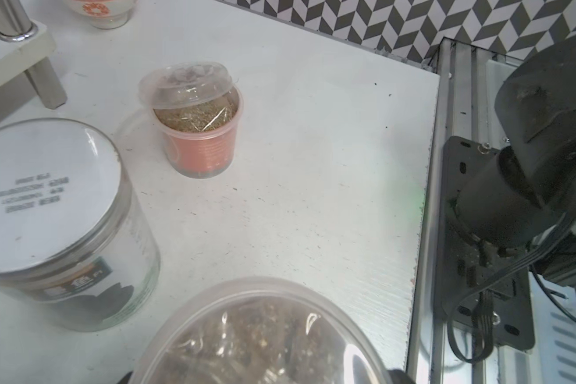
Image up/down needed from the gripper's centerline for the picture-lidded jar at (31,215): Up.
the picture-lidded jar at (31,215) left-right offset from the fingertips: Left: 0.098 m.
